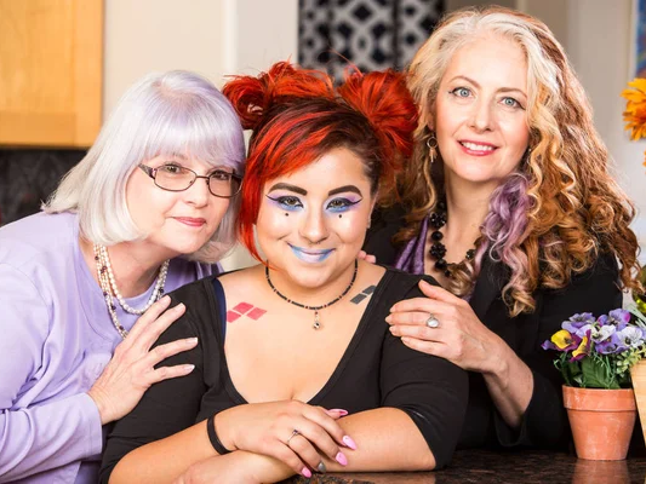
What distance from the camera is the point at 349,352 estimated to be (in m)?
1.70

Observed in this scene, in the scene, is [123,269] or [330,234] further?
[123,269]

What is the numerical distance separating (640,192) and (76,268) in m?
2.40

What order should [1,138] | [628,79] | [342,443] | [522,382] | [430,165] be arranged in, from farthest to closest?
[628,79]
[1,138]
[430,165]
[522,382]
[342,443]

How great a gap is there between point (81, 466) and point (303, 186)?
2.33 feet

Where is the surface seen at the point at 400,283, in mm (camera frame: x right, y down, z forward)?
(139, 75, 1813)

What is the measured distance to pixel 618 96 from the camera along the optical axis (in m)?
3.81

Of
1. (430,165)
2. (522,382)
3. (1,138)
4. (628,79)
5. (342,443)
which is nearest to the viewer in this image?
(342,443)

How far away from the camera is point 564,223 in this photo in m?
2.11

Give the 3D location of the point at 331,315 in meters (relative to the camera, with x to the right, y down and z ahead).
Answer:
(0.01, 0.13, 1.76)

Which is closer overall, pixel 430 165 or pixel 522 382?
pixel 522 382

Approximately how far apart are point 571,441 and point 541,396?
0.10 m

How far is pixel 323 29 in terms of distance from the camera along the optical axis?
205 inches

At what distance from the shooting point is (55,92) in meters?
2.76

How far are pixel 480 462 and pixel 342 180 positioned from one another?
53 centimetres

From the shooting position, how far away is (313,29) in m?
5.20

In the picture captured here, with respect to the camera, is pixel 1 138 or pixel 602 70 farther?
pixel 602 70

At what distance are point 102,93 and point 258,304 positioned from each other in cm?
117

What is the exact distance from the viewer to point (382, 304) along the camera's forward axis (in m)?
1.76

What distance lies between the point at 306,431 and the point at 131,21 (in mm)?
1516

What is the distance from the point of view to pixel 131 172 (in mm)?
1902

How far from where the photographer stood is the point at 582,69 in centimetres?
386

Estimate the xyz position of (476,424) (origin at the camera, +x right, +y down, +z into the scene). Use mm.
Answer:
(289, 343, 1900)
